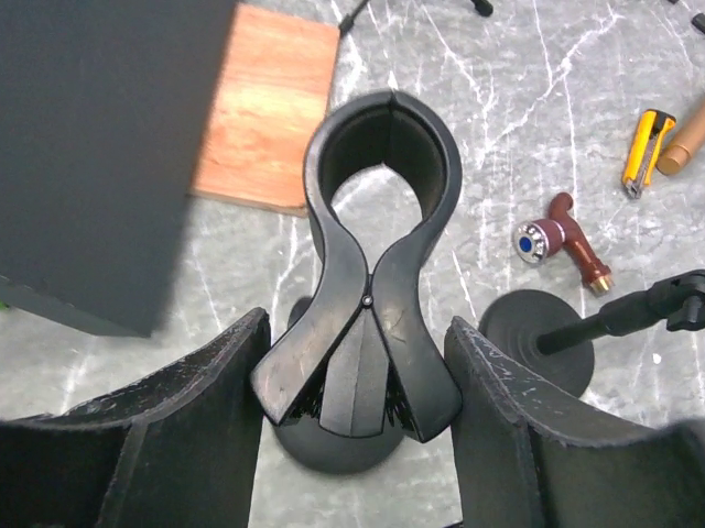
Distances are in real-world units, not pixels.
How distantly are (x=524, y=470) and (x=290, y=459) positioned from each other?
0.320 m

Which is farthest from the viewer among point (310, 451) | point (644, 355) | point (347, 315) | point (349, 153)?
point (644, 355)

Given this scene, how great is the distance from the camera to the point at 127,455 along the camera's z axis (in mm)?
61

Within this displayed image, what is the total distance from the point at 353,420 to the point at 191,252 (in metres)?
0.316

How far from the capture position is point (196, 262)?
398 mm

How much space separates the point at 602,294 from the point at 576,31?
36.0cm

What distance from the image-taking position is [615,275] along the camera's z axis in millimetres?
463

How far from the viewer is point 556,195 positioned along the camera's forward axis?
0.487m

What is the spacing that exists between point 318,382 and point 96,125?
0.819 feet

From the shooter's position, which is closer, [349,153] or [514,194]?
[349,153]

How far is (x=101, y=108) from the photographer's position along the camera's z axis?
295 mm

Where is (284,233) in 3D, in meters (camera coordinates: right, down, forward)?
(-0.058, -0.026, 0.420)

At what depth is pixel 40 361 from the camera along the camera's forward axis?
0.353 metres

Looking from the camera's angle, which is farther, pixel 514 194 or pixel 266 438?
pixel 514 194

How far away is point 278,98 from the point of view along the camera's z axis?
1.498 ft

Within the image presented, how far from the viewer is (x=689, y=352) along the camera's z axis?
445 millimetres

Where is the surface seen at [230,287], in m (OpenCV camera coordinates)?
(-0.098, 0.019, 0.395)

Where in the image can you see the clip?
(366, 276)
